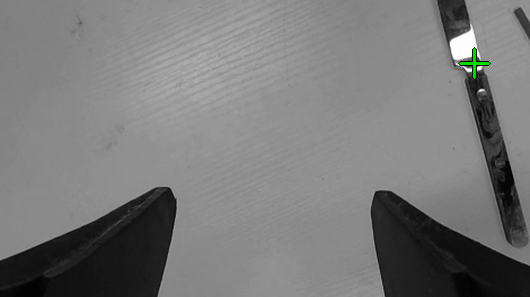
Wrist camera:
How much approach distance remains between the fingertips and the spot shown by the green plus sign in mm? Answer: 144 mm
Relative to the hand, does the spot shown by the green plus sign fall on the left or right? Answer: right
